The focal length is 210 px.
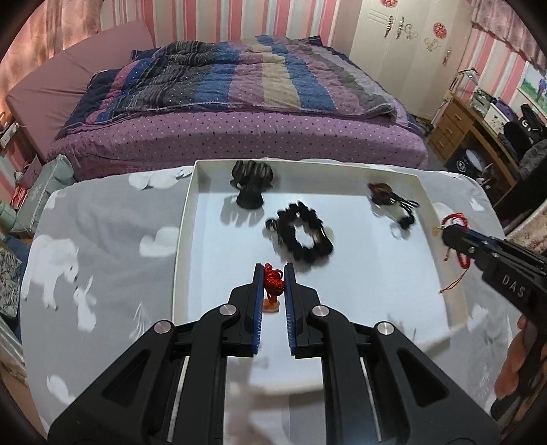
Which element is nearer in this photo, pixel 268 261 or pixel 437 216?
pixel 268 261

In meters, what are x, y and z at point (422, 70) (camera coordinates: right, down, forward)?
(1.778, -1.759, 1.561)

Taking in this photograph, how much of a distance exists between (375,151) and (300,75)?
61.7 centimetres

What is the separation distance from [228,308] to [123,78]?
4.941 feet

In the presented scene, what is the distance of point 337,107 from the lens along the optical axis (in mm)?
855

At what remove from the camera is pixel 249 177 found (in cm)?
22.0

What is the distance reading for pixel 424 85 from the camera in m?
1.732

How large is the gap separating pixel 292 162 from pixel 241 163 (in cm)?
6.4

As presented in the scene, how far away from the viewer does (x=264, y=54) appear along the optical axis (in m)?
1.170

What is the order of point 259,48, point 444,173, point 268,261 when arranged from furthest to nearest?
point 259,48 > point 444,173 > point 268,261

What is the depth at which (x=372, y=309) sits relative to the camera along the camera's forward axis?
19.7cm

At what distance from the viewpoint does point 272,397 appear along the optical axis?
14.3 cm

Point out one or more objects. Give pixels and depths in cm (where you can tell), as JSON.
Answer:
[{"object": "grey printed blanket", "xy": [103, 257], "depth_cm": 18.9}, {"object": "black beaded bracelet", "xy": [304, 234]}, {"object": "amber pendant", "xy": [274, 286], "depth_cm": 11.8}, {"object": "dark corded ornament", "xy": [390, 199], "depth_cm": 26.3}, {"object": "shallow white tray", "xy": [185, 240], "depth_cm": 19.5}]

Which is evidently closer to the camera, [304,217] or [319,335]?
[319,335]

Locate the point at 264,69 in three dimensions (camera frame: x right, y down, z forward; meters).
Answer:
(-0.052, -0.889, 1.038)

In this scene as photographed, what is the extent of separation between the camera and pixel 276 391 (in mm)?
147

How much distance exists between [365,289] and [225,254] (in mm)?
157

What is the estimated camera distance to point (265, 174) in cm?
22.6
